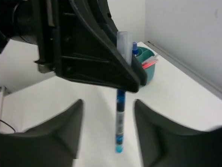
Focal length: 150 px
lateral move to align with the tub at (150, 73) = Right by 13.9 centimeters.
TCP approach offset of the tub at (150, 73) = 27.2 centimeters.
